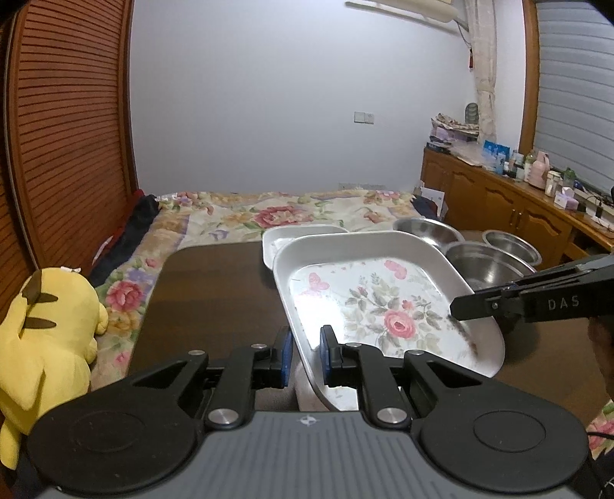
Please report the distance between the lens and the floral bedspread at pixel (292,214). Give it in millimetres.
About 1281 mm.
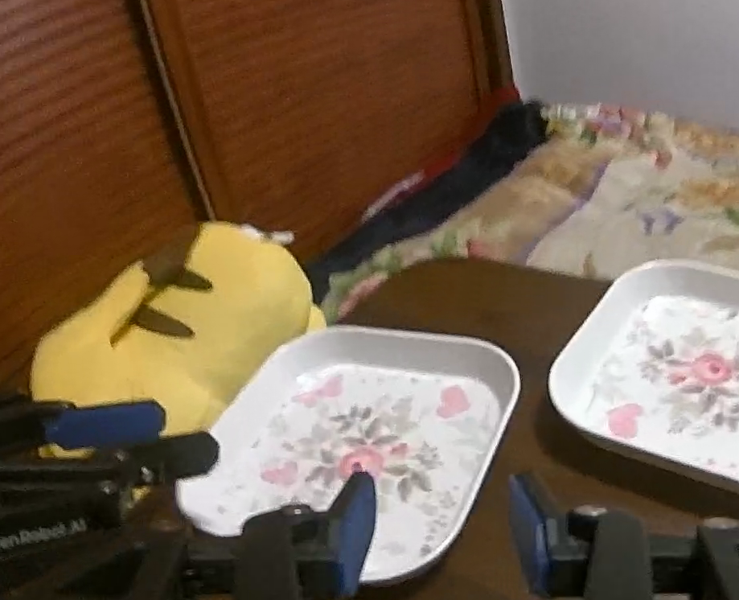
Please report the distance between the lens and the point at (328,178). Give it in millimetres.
About 960 mm.
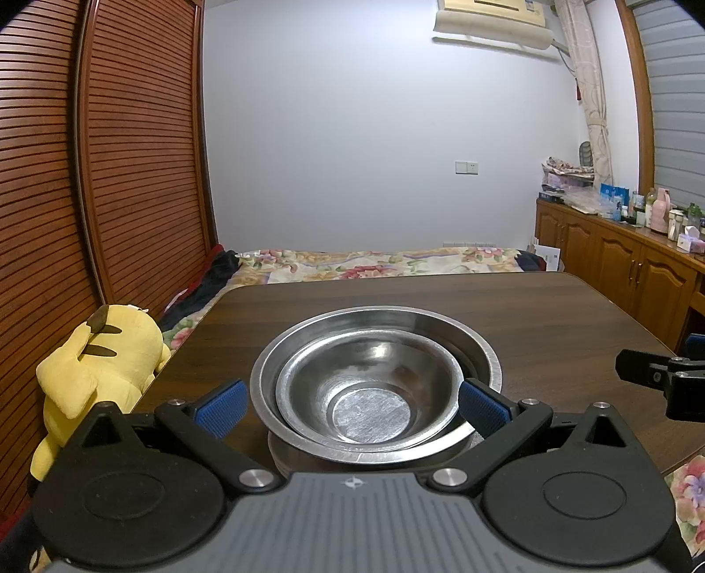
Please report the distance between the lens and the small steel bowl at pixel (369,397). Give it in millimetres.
About 254 mm.
